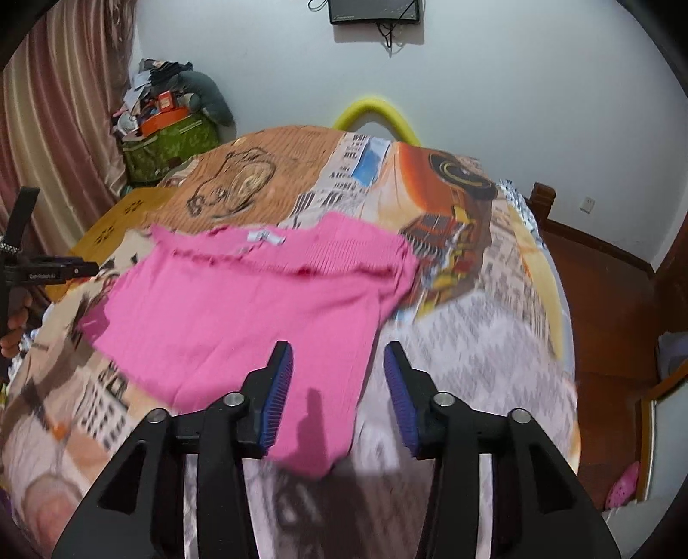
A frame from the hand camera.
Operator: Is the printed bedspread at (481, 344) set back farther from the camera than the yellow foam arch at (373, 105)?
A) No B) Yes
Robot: A
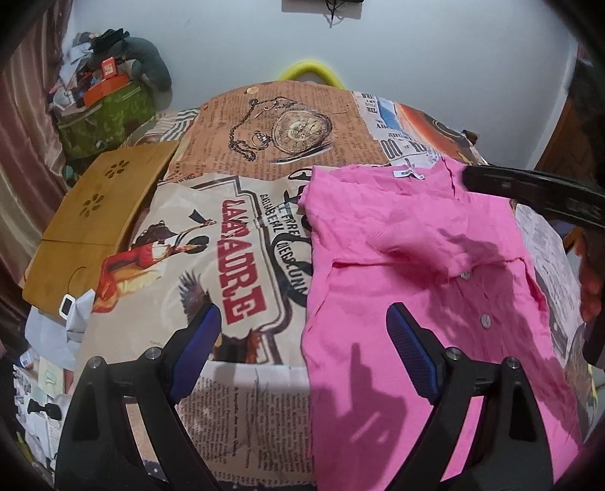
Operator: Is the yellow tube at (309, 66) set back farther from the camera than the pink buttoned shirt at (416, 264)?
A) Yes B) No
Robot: A
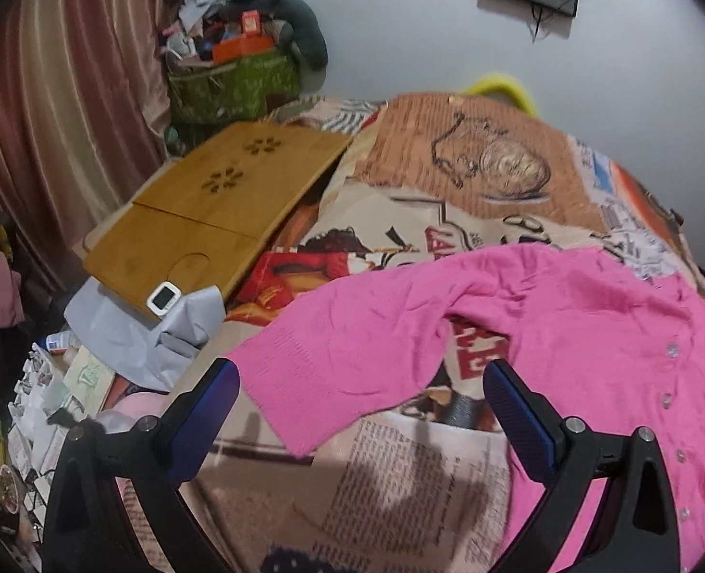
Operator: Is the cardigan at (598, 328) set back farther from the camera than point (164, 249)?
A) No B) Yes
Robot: A
